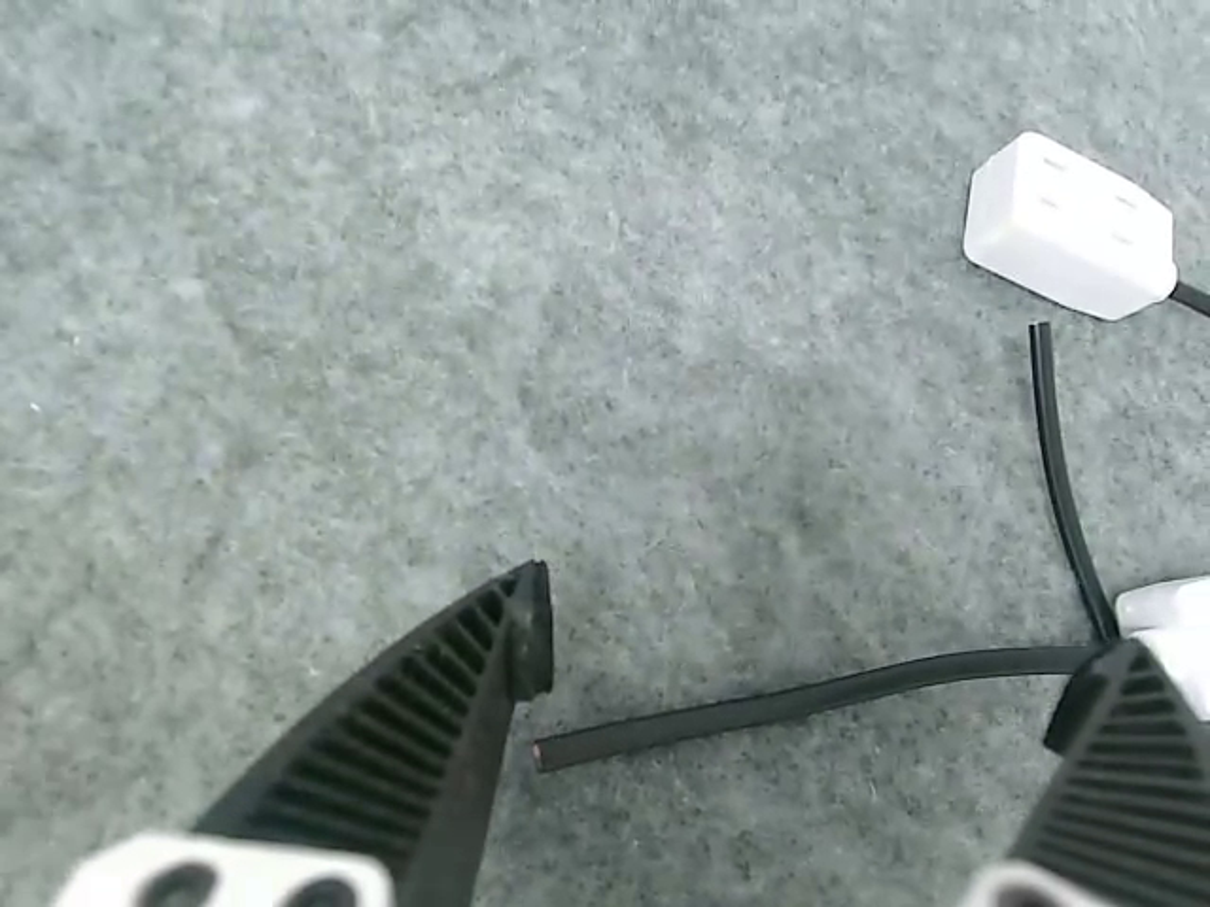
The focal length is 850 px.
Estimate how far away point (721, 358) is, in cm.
18.1
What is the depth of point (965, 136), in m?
0.225
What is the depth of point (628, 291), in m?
0.179
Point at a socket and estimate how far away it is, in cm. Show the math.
Position in the image: (1069, 227)
Edge pixels: (1061, 304), (1124, 177)
Size in the image = √((1124 − 1061)² + (304 − 177)²) = 142 px
Physical size ≈ 3.3 cm
Distance from the camera = focal length × physical size / size in the image = 850 × 3.3 / 142 = 19.8 cm
